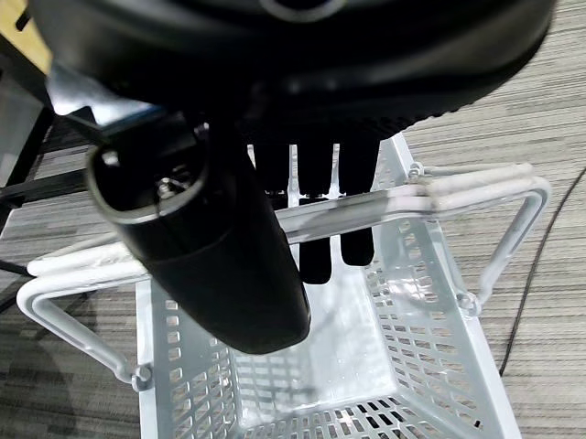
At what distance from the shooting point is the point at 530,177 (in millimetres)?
115

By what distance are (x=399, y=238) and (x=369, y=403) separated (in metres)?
0.227

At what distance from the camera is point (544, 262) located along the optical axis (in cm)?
52.5

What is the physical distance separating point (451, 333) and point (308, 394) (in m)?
0.207

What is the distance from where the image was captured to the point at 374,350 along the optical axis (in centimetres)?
35.2

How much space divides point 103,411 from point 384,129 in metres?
0.862

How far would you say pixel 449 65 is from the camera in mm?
49

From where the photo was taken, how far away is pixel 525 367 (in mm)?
471

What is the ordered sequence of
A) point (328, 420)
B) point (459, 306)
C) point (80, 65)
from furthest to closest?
1. point (328, 420)
2. point (459, 306)
3. point (80, 65)

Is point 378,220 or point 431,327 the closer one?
point 378,220

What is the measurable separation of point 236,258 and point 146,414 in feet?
0.667

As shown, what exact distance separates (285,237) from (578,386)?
64.5 cm

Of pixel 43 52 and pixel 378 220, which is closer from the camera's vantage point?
pixel 378 220

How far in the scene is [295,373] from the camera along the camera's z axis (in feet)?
1.157

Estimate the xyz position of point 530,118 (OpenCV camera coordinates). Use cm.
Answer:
(57.5, -26.5, 66.4)

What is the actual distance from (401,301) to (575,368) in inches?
16.60

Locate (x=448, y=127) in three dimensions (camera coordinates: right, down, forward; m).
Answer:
(0.405, -0.261, 0.718)

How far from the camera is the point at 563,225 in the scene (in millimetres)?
542

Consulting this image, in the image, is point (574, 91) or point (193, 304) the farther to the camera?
point (574, 91)

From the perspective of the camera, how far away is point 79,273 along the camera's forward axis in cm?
11.6

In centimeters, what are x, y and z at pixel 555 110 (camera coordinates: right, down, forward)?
(62.9, -28.3, 65.4)

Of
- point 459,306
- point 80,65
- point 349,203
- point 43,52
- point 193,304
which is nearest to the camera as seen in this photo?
point 80,65

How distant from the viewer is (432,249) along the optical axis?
8.62 inches
